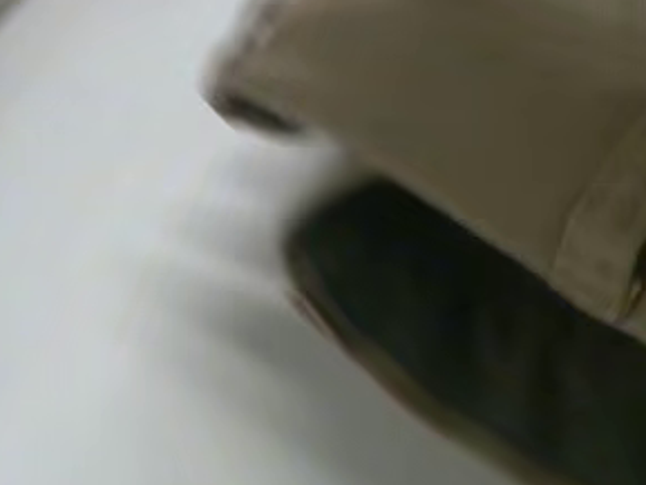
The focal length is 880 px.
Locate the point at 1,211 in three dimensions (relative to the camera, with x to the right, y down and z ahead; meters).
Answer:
(-0.145, -0.014, 0.393)

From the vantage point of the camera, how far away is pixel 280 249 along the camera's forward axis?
24.3 centimetres

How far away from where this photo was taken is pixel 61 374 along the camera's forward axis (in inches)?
10.89

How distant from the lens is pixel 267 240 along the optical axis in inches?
10.12

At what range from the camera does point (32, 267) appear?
337 mm

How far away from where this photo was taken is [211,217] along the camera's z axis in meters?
0.282

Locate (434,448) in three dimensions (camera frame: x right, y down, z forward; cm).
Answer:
(2.2, 4.1, 18.1)

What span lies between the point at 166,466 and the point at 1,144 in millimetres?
284

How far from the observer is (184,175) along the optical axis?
0.309 meters

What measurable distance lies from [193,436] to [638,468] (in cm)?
11.2

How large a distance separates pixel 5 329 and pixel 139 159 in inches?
3.16

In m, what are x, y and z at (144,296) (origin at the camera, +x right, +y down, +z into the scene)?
(-0.056, 0.017, 0.277)

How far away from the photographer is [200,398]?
0.760ft

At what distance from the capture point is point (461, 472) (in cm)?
17.3

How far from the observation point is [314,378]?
21.2cm

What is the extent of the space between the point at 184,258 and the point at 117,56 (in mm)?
189
